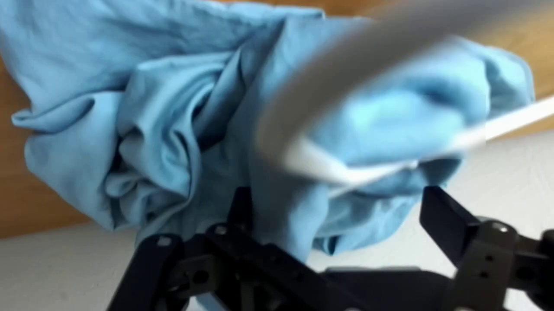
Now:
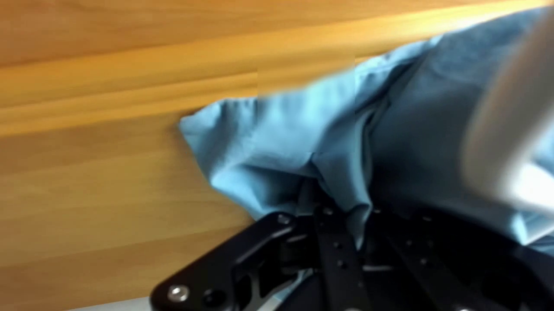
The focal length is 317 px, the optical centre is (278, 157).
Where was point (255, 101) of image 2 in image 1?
out of view
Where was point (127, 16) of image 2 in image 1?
out of view
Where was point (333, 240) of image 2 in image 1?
on the gripper
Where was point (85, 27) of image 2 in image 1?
out of view
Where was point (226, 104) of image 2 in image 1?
out of view
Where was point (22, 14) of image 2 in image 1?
out of view
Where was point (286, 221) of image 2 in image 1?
on the gripper
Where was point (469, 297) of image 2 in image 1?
on the gripper
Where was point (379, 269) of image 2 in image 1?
on the gripper
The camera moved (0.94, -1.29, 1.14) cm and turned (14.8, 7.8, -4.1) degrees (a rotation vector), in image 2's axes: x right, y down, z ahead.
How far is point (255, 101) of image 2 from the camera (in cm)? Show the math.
Match in image 1: out of view, so can't triangulate
Depth by eye ≈ 13.0 cm
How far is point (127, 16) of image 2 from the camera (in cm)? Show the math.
Match in image 1: out of view, so can't triangulate
Depth by eye ≈ 13.8 cm
